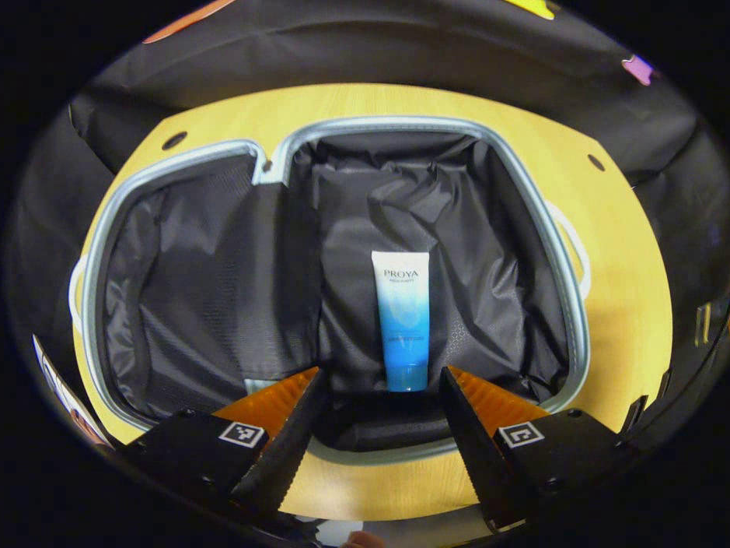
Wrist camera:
If the column index for the white handle at column 560, row 218 were accidentally copied from the tube at column 398, row 266, would it be too large or too small, with columns numbered left to right?
Answer: too small
Of the white handle at column 560, row 218 and the tube at column 398, row 266, is the tube at column 398, row 266 the one that isn't nearer the camera?
Answer: no
Tracing a straight line with your finger from the white handle at column 560, row 218 toward the tube at column 398, row 266, do you move left or right?
Answer: left
